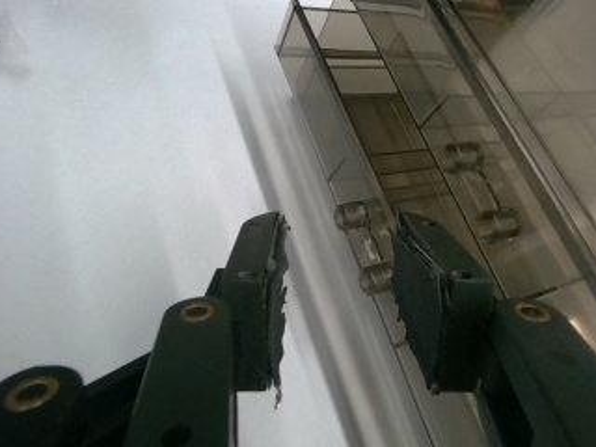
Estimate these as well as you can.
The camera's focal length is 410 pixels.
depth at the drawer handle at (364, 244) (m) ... 0.148
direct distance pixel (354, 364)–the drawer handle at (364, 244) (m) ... 0.066
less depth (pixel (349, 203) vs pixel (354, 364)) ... pixel (349, 203)
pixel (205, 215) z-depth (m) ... 0.194
